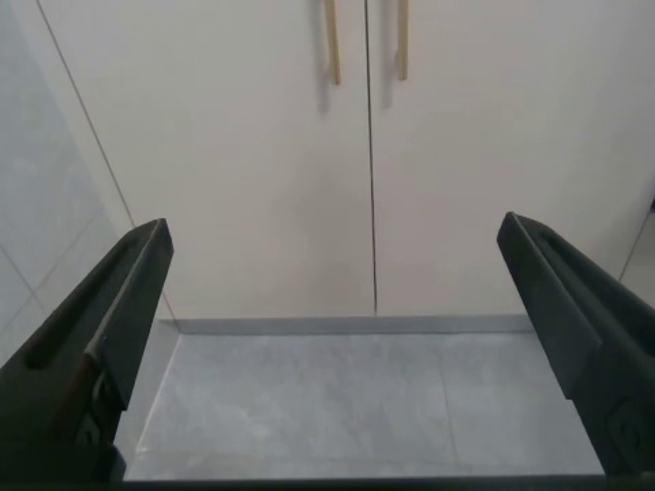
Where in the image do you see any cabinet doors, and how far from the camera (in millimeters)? column 380, row 137, 639 mm
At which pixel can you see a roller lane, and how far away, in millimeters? Roller lane not found
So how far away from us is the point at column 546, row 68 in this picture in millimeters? 572 mm
